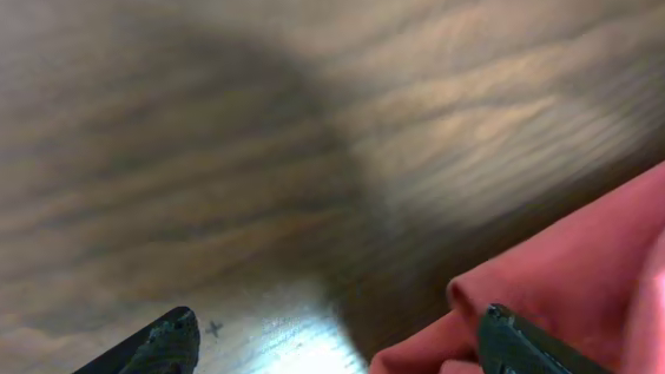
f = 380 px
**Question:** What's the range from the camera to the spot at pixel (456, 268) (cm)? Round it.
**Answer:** 14 centimeters

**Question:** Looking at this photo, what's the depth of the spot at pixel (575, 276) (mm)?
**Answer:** 140 millimeters

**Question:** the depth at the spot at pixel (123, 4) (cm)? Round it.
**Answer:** 13 centimeters

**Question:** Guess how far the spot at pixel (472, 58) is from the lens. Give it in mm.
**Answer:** 152 millimeters

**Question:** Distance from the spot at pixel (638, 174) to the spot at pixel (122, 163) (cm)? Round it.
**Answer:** 20 centimeters

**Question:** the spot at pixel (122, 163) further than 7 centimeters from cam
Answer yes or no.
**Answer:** Yes

